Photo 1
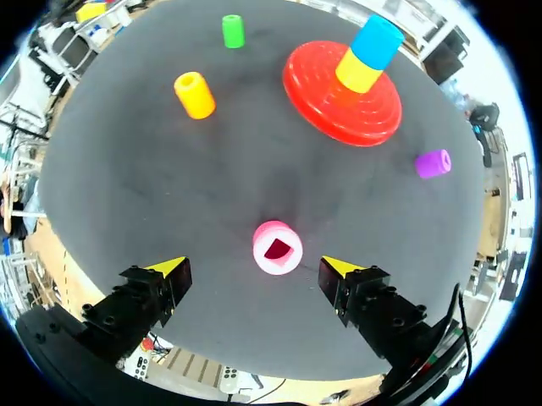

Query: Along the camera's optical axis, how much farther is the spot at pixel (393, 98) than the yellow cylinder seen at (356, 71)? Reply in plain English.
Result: Just about 2.9 cm.
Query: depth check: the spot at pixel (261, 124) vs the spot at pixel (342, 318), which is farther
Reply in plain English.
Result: That's the spot at pixel (261, 124).
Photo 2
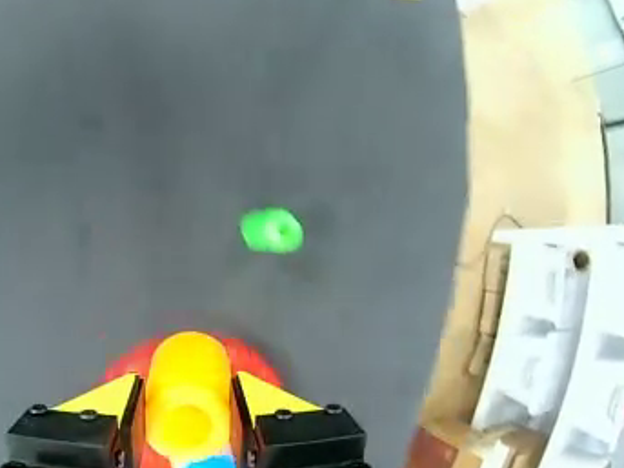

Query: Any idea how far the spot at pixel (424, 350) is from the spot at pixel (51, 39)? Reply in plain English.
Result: Estimated: 46.7 cm.
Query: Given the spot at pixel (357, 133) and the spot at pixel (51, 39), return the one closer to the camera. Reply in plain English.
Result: The spot at pixel (51, 39) is in front.
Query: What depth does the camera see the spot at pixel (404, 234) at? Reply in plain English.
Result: 37.8 cm.
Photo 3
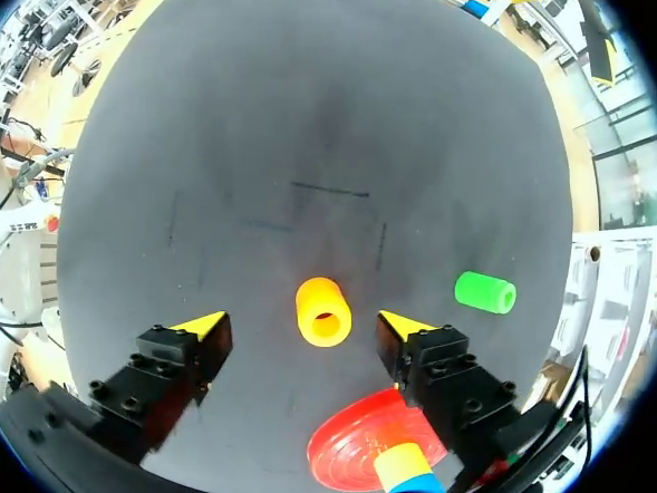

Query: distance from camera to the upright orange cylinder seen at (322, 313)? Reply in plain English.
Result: It's 11.4 cm away.
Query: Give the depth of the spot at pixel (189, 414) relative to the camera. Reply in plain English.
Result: The camera is 15.9 cm from the spot at pixel (189, 414).
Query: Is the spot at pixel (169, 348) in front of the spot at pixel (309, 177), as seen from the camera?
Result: Yes.
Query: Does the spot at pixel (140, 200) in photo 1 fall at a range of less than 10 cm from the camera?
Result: No.
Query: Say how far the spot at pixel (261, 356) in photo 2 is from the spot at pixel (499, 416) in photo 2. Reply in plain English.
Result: The distance is about 160.5 cm.
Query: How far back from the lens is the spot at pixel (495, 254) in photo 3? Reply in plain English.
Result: 17.9 cm.
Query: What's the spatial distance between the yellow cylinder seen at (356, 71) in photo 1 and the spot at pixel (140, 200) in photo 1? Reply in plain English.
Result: Best guess: 28.5 cm.
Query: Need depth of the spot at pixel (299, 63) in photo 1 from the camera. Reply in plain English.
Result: Depth: 16.7 cm.
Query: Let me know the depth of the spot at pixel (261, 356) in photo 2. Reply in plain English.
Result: The camera is 31.3 cm from the spot at pixel (261, 356) in photo 2.
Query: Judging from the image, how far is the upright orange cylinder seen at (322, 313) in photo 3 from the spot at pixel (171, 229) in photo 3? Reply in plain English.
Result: 13.3 cm or so.
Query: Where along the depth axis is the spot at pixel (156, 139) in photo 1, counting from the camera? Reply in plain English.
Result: That's 18.1 cm.
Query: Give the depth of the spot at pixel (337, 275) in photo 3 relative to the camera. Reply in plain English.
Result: The camera is 16.6 cm from the spot at pixel (337, 275) in photo 3.
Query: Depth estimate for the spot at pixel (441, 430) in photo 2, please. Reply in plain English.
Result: 134.8 cm from the camera.
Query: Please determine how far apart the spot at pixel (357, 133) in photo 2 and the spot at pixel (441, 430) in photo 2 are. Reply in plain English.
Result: roughly 140.9 cm
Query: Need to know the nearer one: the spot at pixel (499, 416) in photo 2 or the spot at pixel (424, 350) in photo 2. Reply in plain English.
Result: The closer one is the spot at pixel (424, 350) in photo 2.
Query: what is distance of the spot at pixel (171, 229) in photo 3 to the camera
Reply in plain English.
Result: Maybe 15.4 cm.
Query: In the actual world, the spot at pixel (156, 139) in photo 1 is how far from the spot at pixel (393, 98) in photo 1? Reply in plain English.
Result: They're about 31.4 cm apart.
